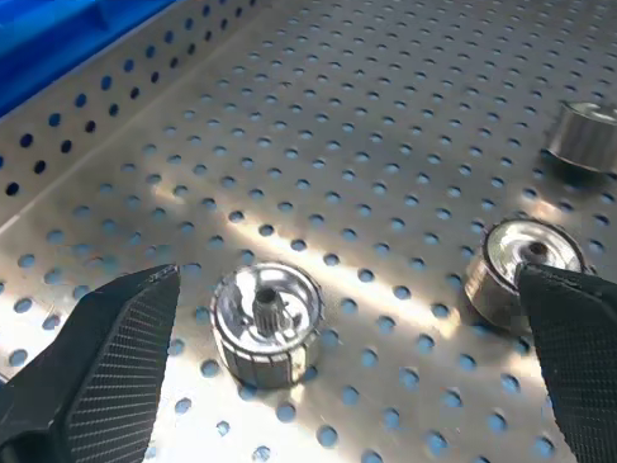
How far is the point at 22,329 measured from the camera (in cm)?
18.6

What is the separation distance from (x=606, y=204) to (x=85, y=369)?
24.8 centimetres

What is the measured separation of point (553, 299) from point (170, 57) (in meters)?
0.24

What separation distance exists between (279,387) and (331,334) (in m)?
0.03

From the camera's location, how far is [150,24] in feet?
0.80

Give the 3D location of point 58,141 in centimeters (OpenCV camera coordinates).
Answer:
(-11.3, -4.1, 22.2)

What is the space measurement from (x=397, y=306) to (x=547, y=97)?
172 mm

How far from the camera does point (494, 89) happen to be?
293mm

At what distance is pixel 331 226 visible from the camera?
0.23 metres

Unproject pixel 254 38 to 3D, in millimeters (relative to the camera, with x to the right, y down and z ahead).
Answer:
(-34, -122, 315)

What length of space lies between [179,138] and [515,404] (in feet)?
0.63

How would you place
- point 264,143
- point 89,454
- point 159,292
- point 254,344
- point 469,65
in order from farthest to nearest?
point 469,65
point 264,143
point 254,344
point 159,292
point 89,454

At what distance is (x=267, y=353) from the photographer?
0.526 feet

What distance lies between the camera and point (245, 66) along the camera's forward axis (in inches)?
11.65

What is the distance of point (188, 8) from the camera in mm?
264

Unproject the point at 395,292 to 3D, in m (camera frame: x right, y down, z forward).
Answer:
(0.036, 0.025, 0.208)

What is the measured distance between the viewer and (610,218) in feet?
0.77

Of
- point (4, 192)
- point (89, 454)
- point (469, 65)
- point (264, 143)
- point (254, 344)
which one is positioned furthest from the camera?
point (469, 65)

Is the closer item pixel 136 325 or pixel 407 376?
pixel 136 325

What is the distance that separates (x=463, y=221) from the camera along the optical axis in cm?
23.1

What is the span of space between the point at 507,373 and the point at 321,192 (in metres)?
0.11

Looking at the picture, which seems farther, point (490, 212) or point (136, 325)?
point (490, 212)

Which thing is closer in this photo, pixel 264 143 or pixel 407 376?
pixel 407 376
